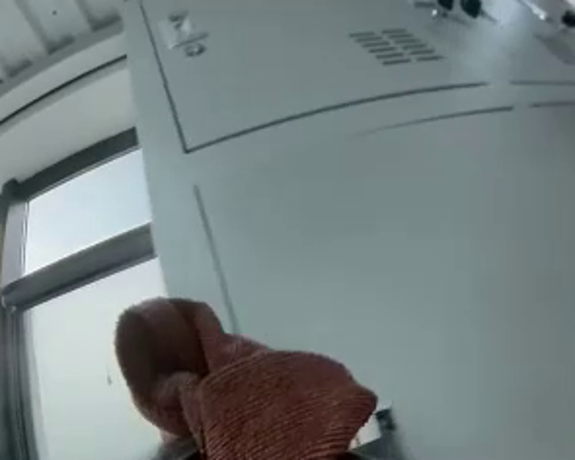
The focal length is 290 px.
<question>Relative to the camera, is the spot at pixel (82, 203) farther off than the cloth at pixel (252, 437)? Yes or no?</question>
<answer>Yes.</answer>
<question>What's the depth to the locker door at pixel (453, 291) in metres?</question>
<answer>0.141 metres.</answer>
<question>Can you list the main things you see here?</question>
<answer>I can see a cloth, a large metal cabinet with vent slots, and a window.</answer>
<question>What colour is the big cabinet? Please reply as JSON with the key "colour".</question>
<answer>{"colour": "grey"}</answer>
<question>For the spot at pixel (425, 102) and the spot at pixel (55, 78), whose distance to the camera is larger?</question>
<answer>It would be the spot at pixel (55, 78).</answer>
<question>How far apart, point to point, are the spot at pixel (110, 219) and the locker door at pixel (453, 291) in metres?</question>
<answer>About 1.213 metres.</answer>
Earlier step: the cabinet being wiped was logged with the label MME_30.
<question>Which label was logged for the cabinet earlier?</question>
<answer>It was MME_30.</answer>
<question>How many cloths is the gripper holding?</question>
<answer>The gripper is holding one cloth.</answer>
